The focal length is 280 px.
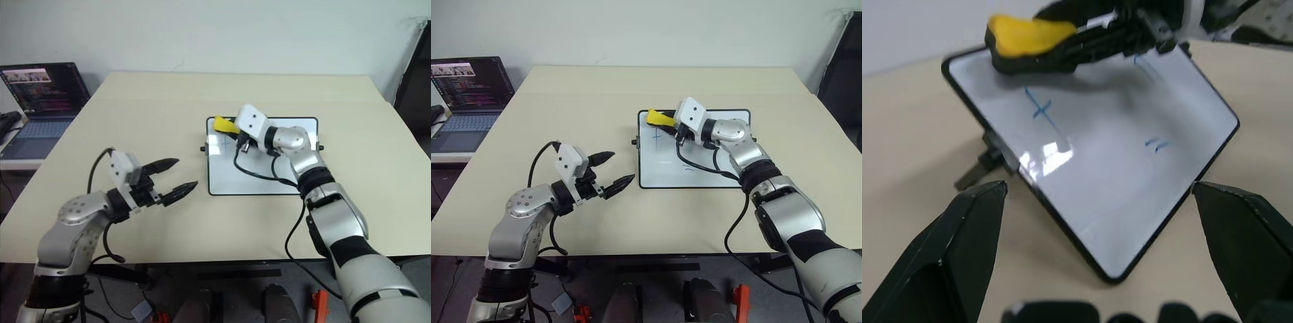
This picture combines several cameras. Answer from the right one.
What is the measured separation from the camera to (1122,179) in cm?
21.5

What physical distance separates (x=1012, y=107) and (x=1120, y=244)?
122 mm

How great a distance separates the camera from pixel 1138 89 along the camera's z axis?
26.0 centimetres

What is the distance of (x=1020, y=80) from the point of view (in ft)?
0.67

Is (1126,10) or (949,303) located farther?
(1126,10)

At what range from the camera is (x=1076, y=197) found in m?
0.19

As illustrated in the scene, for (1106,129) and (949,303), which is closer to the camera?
(949,303)

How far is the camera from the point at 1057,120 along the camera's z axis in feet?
0.68

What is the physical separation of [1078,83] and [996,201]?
158mm

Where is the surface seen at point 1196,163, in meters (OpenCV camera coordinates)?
(0.115, 0.002, 0.266)

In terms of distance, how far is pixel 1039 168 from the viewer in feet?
0.61

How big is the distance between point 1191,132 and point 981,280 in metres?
0.26

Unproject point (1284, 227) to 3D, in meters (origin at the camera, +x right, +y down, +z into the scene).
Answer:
(0.050, 0.016, 0.066)

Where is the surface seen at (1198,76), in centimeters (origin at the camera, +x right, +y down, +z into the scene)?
(14.0, -9.8, 32.0)

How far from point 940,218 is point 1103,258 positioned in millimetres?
137

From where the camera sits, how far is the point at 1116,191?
209 mm

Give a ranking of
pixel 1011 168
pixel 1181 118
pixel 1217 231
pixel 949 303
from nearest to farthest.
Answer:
pixel 949 303, pixel 1217 231, pixel 1011 168, pixel 1181 118

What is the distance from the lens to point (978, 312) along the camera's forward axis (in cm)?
7.2

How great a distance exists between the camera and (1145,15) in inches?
7.40

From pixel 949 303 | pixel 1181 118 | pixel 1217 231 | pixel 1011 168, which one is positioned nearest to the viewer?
pixel 949 303

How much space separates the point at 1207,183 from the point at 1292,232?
0.04 meters

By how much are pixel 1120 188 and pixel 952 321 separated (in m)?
0.16

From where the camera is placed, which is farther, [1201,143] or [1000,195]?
[1201,143]
